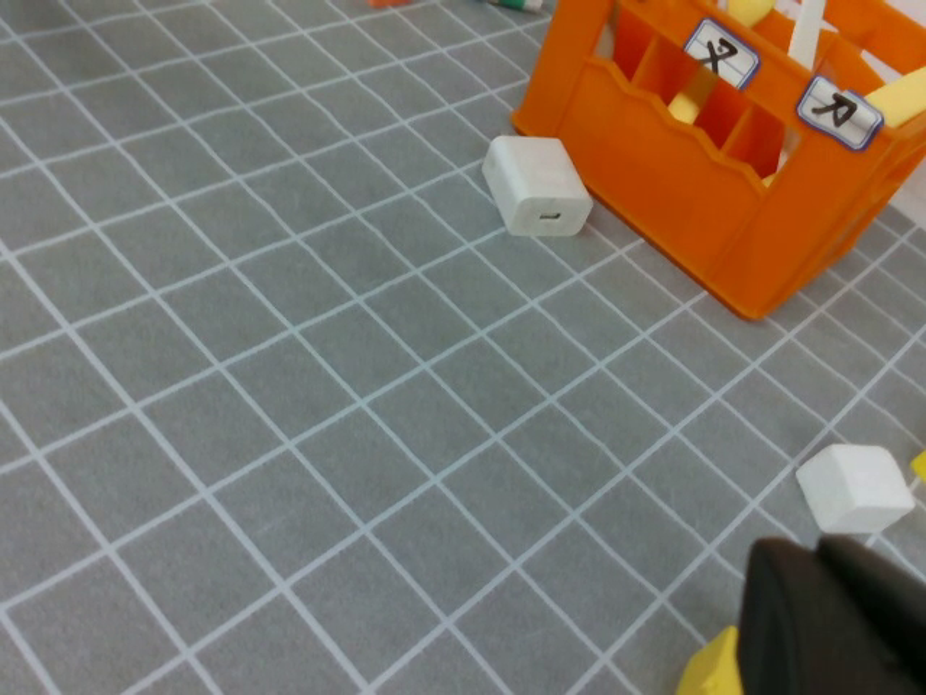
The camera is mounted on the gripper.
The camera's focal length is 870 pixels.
Query: How far should the jaws open to grab the white cube at pixel (541, 196)?
Result: 4.8 cm
